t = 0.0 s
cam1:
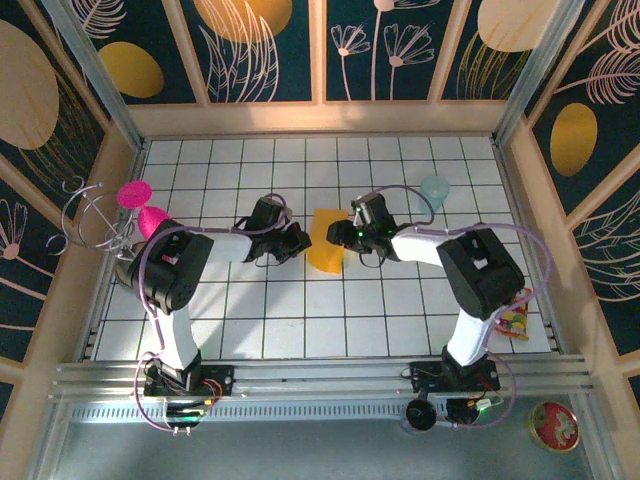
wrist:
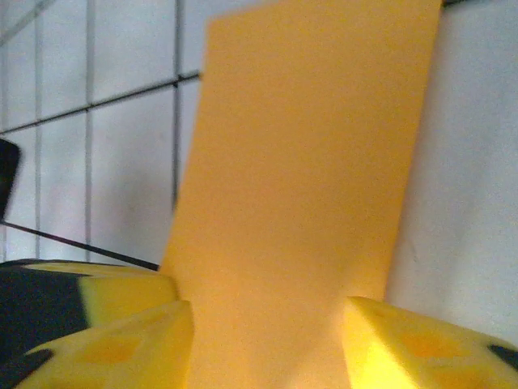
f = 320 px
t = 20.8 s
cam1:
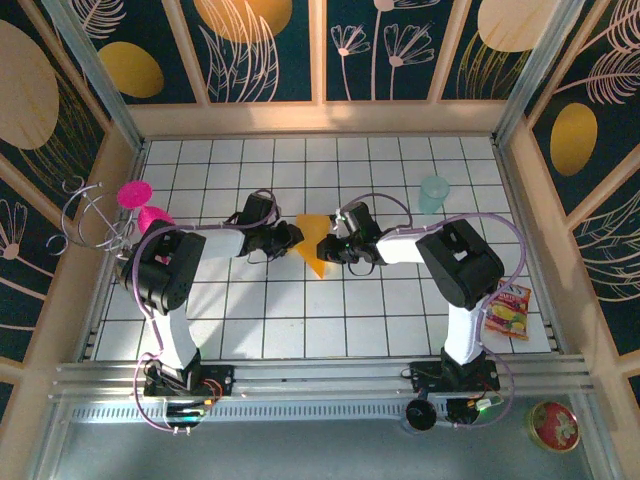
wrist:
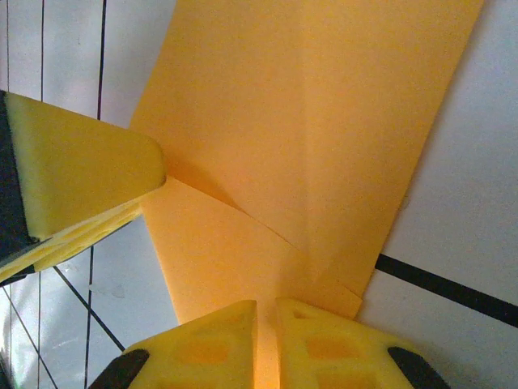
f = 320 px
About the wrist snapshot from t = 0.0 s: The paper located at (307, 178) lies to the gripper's right.
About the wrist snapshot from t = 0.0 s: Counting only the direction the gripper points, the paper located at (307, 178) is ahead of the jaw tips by 41 millimetres.
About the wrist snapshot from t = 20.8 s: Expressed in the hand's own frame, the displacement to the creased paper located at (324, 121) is 15 millimetres right, 53 millimetres up and 15 millimetres forward.
